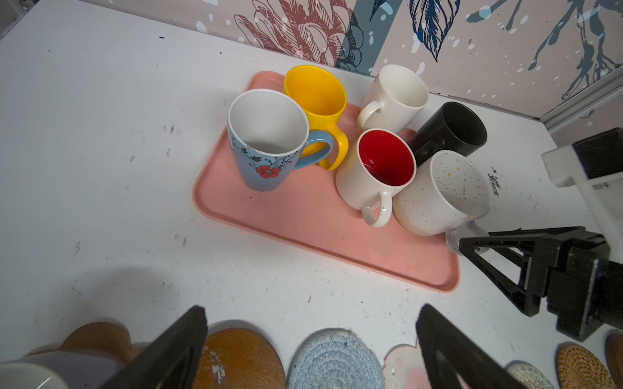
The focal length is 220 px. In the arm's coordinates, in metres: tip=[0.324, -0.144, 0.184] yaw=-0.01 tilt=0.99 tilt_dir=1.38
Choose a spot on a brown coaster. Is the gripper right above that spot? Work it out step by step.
Brown coaster: at (238, 362)
Going straight down, the gripper lands at: (265, 317)
Error right in the image ≈ -0.024 m
Error up in the image ≈ -0.036 m
Image right, in the arm's axes = (cos(yaw), sin(yaw)) = (cos(-0.01), sin(-0.01)) = (1.000, -0.010)
Image up, in the arm's axes = (-sin(yaw), cos(yaw)) = (0.010, 1.000)
Move = error right · image right + error up · image up = -0.024 · (1.000, -0.010) + (-0.036) · (0.010, 1.000) = (-0.024, -0.036) m
New position = tip + move = (0.324, -0.144) + (-0.024, -0.036) = (0.300, -0.180) m
Distance to move = √((-0.024)² + (-0.036)²) = 0.043 m
Lined up (within 0.02 m)? 0.043 ≥ 0.02, so no
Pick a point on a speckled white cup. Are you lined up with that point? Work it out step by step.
Speckled white cup: at (425, 211)
Going straight down, the gripper lands at: (265, 317)
Error right in the image ≈ 0.183 m
Error up in the image ≈ 0.109 m
Image right, in the arm's axes = (cos(yaw), sin(yaw)) = (cos(-0.01), sin(-0.01)) = (1.000, -0.010)
Image up, in the arm's axes = (-sin(yaw), cos(yaw)) = (0.010, 1.000)
Move = error right · image right + error up · image up = 0.183 · (1.000, -0.010) + 0.109 · (0.010, 1.000) = (0.184, 0.107) m
New position = tip + move = (0.324, -0.144) + (0.184, 0.107) = (0.508, -0.037) m
Distance to move = √(0.184² + 0.107²) = 0.213 m
Lined up (within 0.02 m)? 0.213 ≥ 0.02, so no
